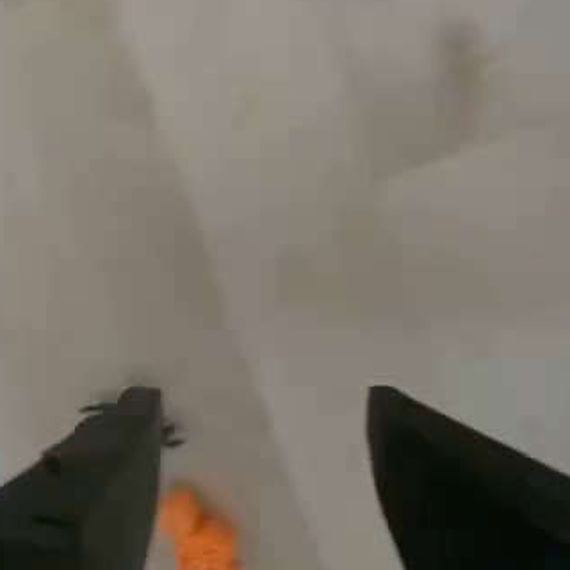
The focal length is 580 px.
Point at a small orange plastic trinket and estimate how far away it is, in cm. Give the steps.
Location: (202, 535)
Endpoints: (175, 552), (234, 524)
Span in the image = sqrt((234 - 175)**2 + (552 - 524)**2) = 65 px
Real span ~ 1.9 cm
Depth = focal length * real span / span in the image = 580 * 1.9 / 65 = 17.0 cm
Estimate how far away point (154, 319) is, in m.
0.16
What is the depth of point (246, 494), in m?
0.17
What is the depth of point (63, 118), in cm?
15.3
